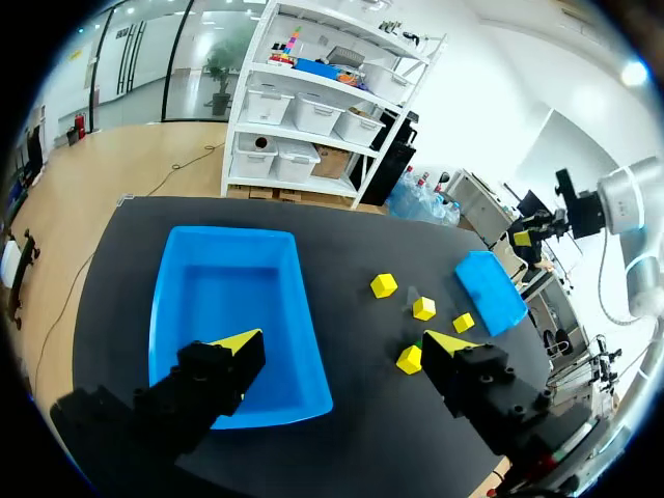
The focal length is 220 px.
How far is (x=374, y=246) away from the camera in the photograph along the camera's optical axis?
46.4 cm

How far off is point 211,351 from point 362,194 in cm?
185.7

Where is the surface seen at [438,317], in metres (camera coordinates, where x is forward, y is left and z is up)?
(0.400, -0.195, -0.130)

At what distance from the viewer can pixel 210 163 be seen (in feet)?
5.018

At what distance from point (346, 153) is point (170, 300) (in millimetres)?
1679

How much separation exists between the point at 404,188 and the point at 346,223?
1.624m

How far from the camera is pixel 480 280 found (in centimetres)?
46.2

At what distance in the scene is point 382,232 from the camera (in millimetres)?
511

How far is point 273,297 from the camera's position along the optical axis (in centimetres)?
29.5

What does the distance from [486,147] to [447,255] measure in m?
2.575

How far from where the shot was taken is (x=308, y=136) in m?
1.271

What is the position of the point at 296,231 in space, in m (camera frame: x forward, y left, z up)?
(0.397, 0.085, 0.040)

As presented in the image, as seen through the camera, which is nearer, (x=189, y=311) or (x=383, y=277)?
(x=189, y=311)

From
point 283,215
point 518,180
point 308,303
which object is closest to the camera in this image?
point 308,303

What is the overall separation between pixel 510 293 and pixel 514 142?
304.6cm

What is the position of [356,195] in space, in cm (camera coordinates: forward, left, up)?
(181.7, -12.1, 49.6)

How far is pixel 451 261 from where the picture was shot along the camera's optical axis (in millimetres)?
572

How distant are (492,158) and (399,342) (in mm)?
3108

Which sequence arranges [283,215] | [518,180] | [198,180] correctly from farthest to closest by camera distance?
[518,180] → [198,180] → [283,215]

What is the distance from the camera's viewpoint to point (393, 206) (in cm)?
204.3

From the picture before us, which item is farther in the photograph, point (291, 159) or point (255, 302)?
point (291, 159)

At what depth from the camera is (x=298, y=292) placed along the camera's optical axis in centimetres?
24.1

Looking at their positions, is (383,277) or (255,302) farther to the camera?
(383,277)
